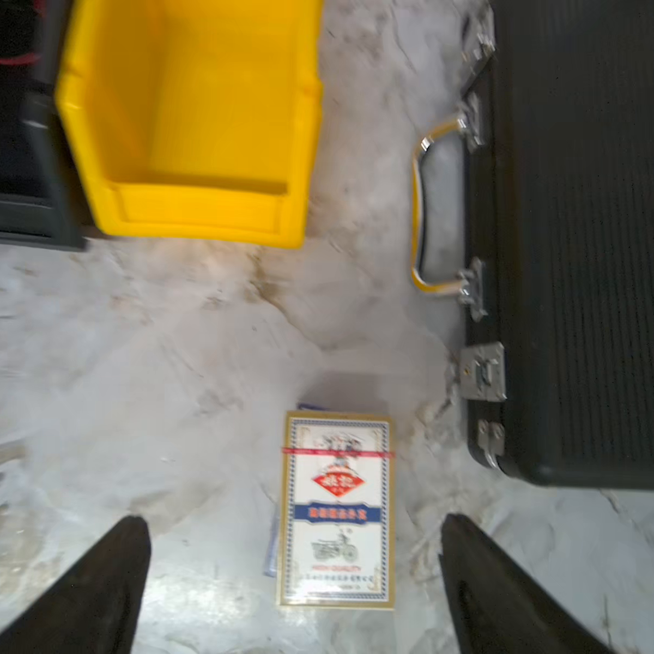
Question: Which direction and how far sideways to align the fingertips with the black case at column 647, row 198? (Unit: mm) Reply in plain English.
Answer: From here, 185mm right.

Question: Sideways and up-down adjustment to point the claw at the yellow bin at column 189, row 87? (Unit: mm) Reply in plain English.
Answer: It needs 78mm left and 112mm up.

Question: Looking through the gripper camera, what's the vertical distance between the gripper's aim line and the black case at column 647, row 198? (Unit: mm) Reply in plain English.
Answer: 57mm up in the tool frame.

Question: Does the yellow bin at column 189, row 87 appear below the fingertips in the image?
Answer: No.

